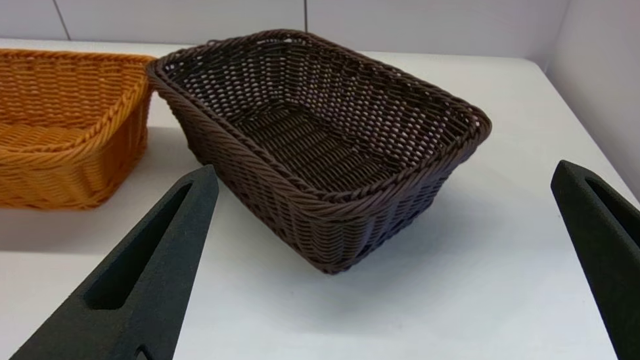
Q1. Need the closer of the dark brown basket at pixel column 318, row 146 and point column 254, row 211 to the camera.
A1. Point column 254, row 211

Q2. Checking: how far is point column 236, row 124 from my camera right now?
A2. 47.5 cm

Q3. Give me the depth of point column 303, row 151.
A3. 43.8 cm

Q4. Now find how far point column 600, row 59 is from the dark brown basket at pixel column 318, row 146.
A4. 37.9 cm

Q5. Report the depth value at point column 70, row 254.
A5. 34.8 cm

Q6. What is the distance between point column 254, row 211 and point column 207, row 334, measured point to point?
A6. 11.6 cm

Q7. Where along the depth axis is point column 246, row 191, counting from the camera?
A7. 35.8 cm

